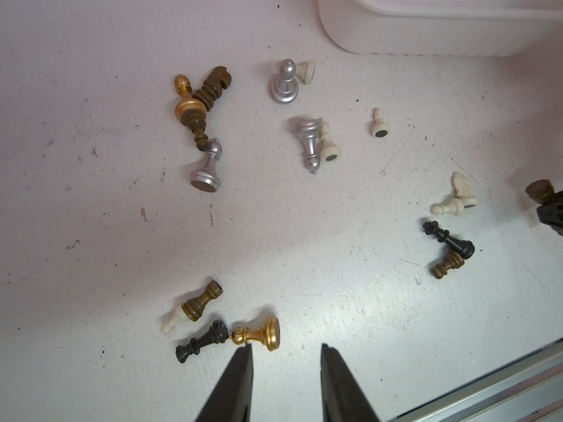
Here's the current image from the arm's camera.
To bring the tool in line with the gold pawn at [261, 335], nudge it left.
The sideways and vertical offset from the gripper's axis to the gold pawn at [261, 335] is 1.9 cm left and 8.1 cm down.
